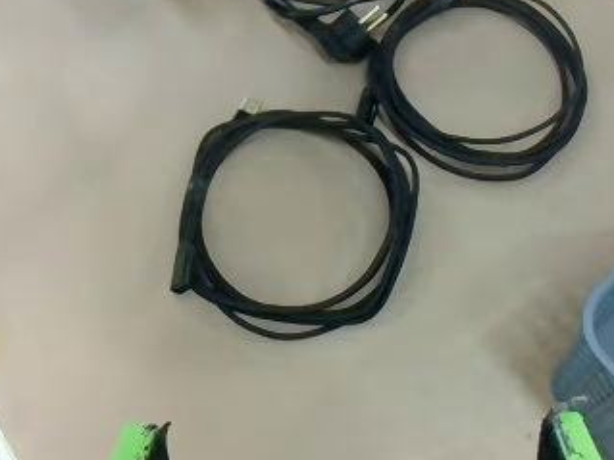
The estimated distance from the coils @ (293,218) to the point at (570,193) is 7.7 in.
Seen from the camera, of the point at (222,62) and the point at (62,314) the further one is the point at (222,62).
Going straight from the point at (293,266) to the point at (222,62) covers 7.3 in.
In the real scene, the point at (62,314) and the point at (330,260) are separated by 7.5 in, point to point.
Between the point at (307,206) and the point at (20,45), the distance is 12.5 in.
